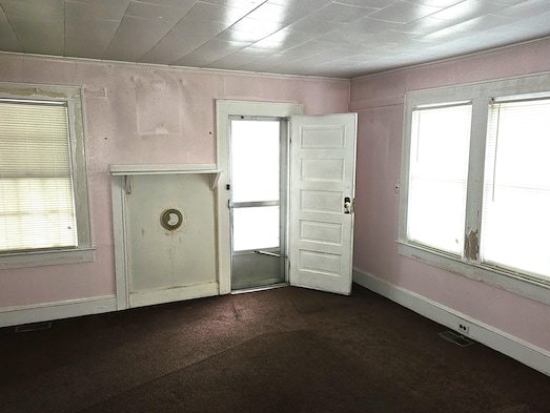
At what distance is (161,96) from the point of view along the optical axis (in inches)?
179

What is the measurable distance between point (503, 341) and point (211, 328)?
254 centimetres

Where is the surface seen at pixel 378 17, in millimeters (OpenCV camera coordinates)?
(624, -1142, 2732)

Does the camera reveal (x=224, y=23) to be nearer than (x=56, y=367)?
Yes

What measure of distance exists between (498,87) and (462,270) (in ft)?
5.22

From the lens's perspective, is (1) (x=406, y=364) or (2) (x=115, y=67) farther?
(2) (x=115, y=67)

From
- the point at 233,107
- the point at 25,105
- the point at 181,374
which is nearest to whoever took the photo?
the point at 181,374

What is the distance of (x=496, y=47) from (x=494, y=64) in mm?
133

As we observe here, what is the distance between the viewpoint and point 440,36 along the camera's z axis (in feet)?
10.6

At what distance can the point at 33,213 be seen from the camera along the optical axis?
4.17 meters

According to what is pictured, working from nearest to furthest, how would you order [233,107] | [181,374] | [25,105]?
[181,374] → [25,105] → [233,107]

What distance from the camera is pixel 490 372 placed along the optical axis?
3.34 metres

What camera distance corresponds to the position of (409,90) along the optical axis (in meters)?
4.57

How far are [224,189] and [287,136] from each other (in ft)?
3.41

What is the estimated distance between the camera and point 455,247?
4.13 meters

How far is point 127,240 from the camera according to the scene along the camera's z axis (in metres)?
4.56

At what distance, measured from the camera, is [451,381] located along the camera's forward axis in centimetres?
320

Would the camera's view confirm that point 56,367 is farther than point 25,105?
No

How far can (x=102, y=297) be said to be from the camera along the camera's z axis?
4.52 metres

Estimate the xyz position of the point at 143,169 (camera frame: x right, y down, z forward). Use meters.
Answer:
(-1.29, -0.36, 4.40)

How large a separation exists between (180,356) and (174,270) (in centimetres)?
141

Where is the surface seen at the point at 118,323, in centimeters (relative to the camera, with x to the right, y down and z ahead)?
(-152, 113, 428)

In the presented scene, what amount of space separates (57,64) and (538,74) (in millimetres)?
4028
